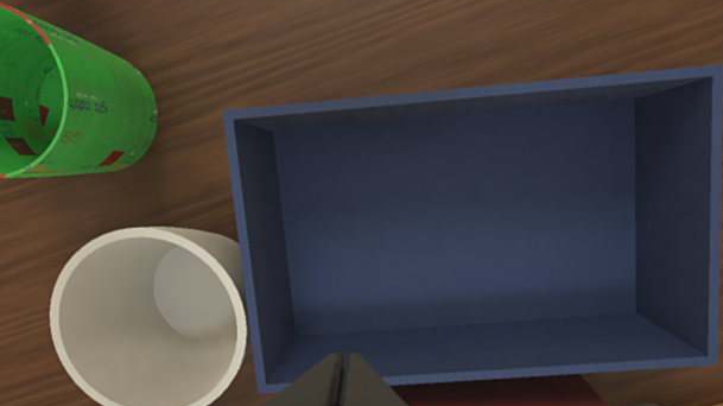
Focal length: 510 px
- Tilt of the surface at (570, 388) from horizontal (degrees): 90
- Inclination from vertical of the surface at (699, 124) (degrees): 0
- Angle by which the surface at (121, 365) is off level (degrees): 82
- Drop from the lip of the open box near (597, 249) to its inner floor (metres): 0.085
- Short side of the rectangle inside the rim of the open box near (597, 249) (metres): 0.147
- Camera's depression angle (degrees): 84
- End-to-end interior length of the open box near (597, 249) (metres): 0.245
